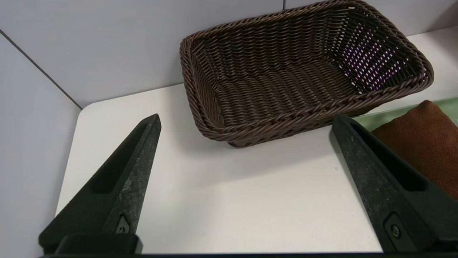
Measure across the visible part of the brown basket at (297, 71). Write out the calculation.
Real size ≈ 30.1 cm
Edges: (187, 97), (409, 42)
Size in pixels = √((409 - 187)² + (97 - 42)²) = 229 px
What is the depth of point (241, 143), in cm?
33.2
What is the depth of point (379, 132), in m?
0.314
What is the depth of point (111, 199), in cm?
7.0
